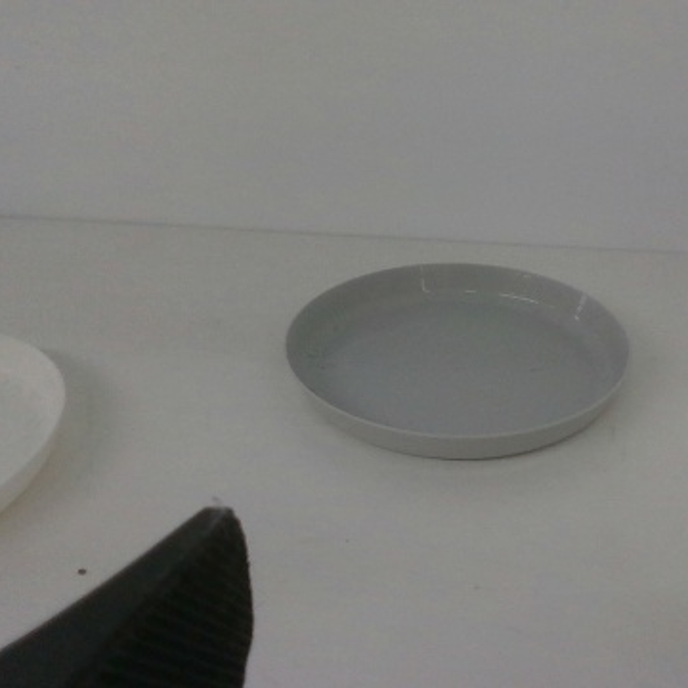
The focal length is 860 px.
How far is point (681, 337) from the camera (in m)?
0.518
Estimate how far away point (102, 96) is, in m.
0.592
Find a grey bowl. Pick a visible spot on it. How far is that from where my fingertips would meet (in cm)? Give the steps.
Where the fingertips would meet: pixel (508, 581), depth ≈ 11.9 cm
Grey bowl: pixel (459, 358), depth ≈ 47.9 cm
Ahead = object depth - fingertip depth = 47.9 - 11.9 = 36.0 cm
Right of the fingertips ≈ -0.5 cm
Down from the fingertips ≈ -2.7 cm
Distance = √(ahead² + right² + down²) = √(36.0² + (-0.5)² + (-2.7)²) = 36.1 cm
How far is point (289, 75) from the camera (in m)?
0.576
